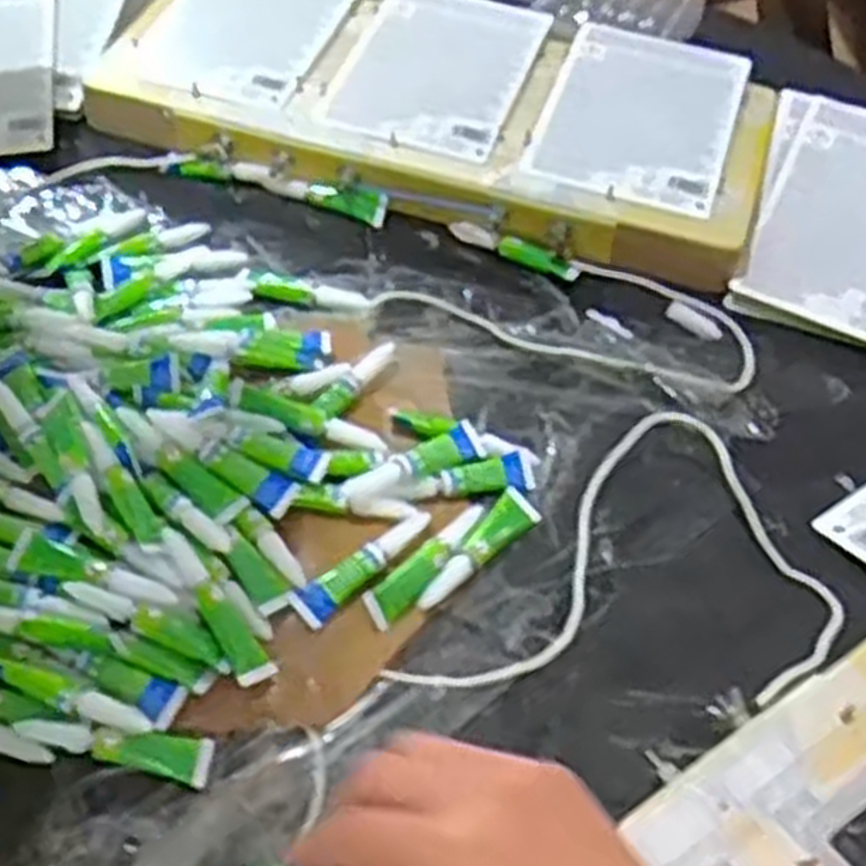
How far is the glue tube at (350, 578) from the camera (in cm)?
52.8
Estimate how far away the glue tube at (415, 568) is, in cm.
53.4
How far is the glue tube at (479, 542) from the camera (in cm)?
54.2
